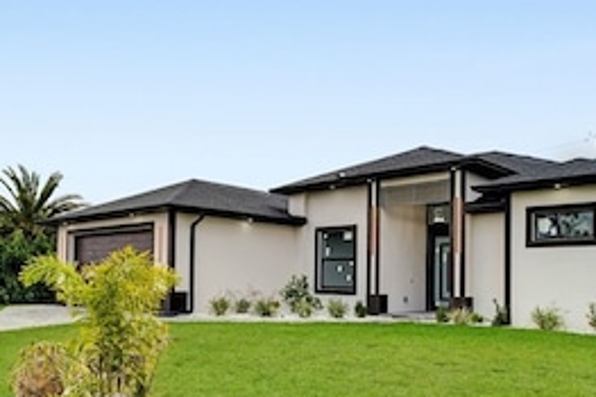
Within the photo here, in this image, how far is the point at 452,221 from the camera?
15068 millimetres

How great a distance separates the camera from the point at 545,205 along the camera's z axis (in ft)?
45.0

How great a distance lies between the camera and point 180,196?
57.6 feet

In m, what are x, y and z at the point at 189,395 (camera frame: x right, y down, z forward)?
(-1.23, 2.24, 6.84)

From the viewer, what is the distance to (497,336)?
1132 centimetres

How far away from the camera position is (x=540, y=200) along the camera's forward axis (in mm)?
13793

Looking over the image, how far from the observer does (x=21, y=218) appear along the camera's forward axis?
77.0 feet

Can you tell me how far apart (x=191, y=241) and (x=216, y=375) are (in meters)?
9.28

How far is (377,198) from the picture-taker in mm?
16714

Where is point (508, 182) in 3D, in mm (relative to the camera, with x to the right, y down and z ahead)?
(4544, -263, 14061)

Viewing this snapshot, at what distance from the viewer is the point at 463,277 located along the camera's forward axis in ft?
48.5

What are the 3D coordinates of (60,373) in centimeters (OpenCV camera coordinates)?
(-262, 194, 664)

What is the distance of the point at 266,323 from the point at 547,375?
6.63 meters

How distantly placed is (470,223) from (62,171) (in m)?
16.1

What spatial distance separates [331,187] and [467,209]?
166 inches

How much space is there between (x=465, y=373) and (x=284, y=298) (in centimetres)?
991

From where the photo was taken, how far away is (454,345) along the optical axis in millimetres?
9993
